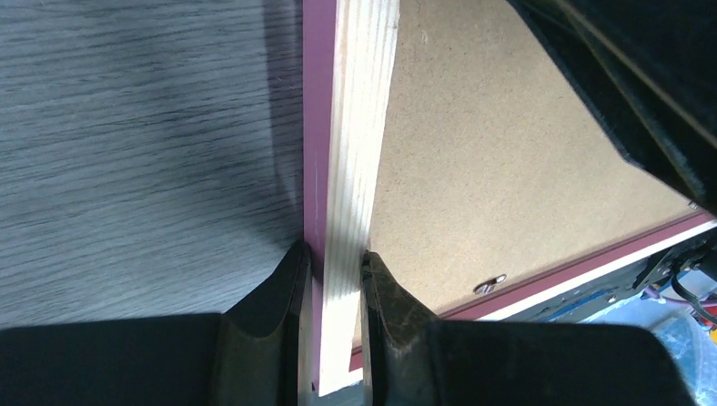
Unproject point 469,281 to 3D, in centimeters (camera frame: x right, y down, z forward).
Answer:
(6.3, 4.4, 22.2)

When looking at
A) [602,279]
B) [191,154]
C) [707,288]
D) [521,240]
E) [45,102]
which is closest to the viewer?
[45,102]

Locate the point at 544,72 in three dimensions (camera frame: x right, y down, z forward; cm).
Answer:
(6.8, -4.7, 14.4)

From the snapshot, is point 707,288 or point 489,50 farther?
point 707,288

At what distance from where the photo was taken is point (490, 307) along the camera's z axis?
9.57 inches

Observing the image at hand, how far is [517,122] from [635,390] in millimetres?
139

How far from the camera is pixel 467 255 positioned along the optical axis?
203 millimetres

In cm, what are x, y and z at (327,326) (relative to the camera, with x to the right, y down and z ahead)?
(-1.3, 4.9, 15.7)

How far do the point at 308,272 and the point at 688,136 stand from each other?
8.8 centimetres

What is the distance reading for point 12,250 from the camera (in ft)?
0.327

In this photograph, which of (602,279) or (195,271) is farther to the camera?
(602,279)

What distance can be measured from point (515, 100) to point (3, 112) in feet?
0.494

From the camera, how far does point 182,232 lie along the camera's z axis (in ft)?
0.394

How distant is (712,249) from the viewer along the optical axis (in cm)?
39.8

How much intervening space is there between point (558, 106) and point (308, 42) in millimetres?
113

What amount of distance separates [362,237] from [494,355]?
0.101 metres

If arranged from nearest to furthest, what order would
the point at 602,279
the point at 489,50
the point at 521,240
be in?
the point at 489,50
the point at 521,240
the point at 602,279

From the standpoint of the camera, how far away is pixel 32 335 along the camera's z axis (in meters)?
0.032

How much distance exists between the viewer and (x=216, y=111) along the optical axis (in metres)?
0.101

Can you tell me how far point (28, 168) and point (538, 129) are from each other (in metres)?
0.171

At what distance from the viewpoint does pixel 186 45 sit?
0.088 meters

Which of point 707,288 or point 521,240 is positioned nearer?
point 521,240

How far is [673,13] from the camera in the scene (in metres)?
0.047
